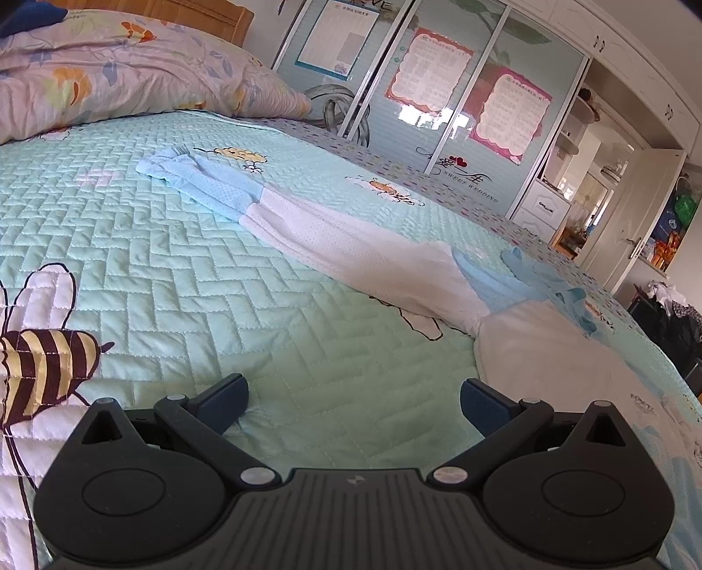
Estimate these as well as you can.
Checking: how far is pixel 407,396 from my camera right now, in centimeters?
About 17.7 cm from the camera.
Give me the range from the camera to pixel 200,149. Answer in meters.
The depth is 0.402 m.
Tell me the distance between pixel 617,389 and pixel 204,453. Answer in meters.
Approximately 0.427 m.
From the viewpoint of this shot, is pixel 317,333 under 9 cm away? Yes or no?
No.
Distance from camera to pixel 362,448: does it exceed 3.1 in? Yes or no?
Yes.
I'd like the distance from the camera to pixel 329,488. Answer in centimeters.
Somewhere near 5.6 cm.
